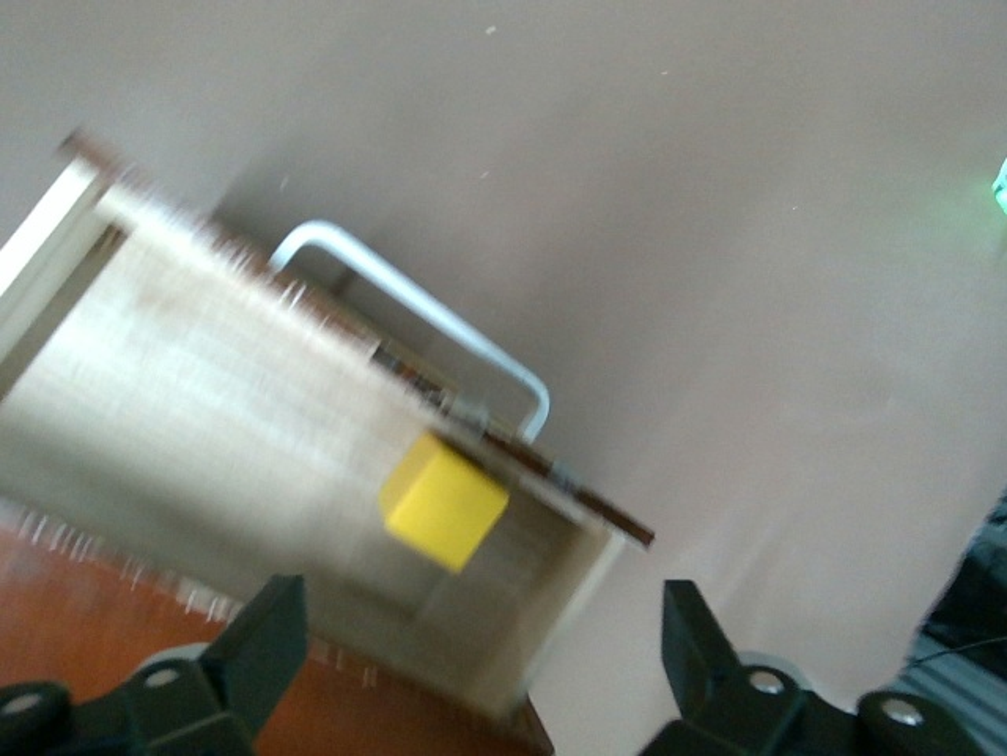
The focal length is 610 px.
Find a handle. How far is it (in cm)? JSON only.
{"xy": [320, 235], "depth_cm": 43.5}
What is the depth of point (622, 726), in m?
0.577
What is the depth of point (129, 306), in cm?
30.4
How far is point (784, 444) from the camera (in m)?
0.583
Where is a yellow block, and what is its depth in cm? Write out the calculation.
Position in the image: (442, 504)
Endpoints: (393, 470), (484, 536)
Size in pixels = √((484 − 393)² + (536 − 470)²) = 112 px
True size ≈ 6.3 cm
Distance from the camera = focal length × true size ÷ size in pixels = 610 × 6.3 ÷ 112 = 34.3 cm
